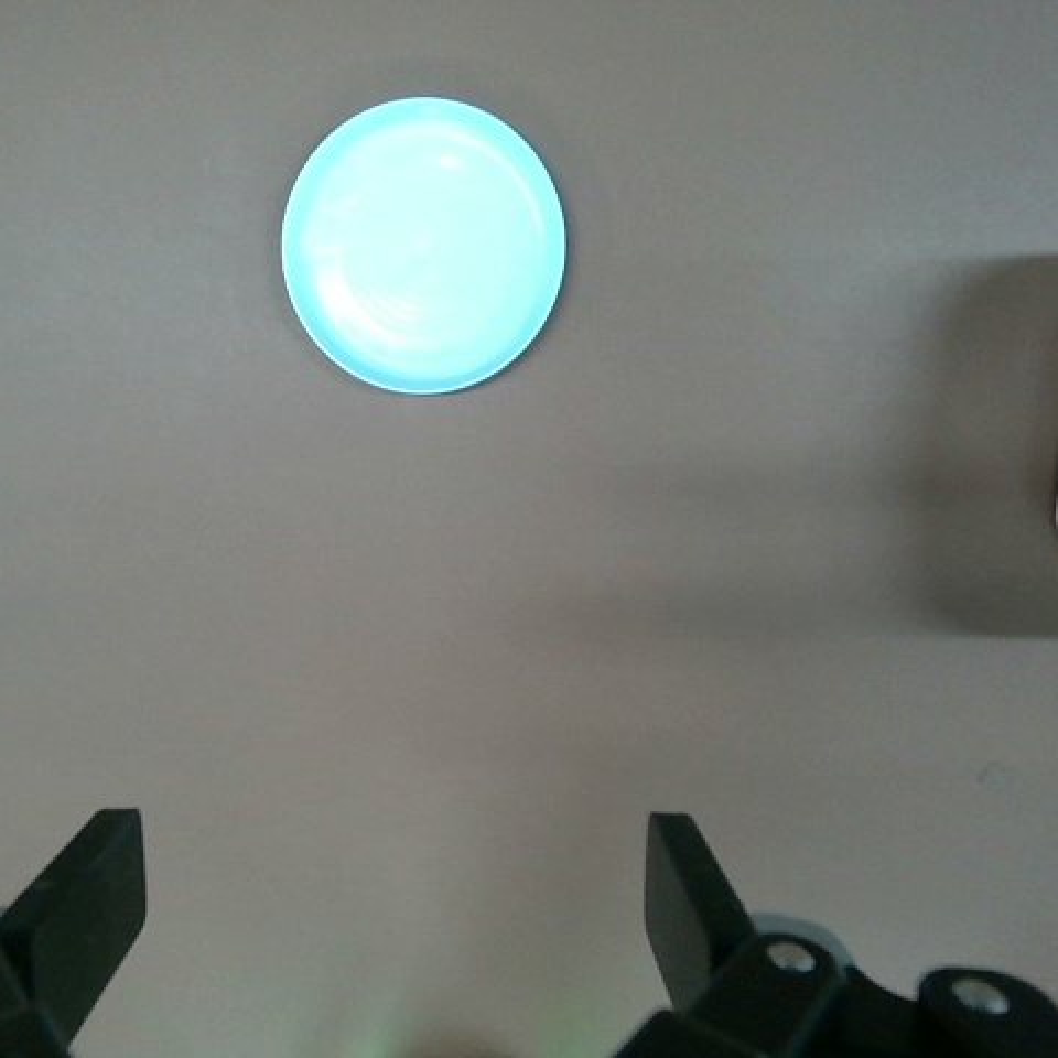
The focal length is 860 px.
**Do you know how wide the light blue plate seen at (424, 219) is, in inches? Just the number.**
7.3

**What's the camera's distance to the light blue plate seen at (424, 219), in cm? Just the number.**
56.2

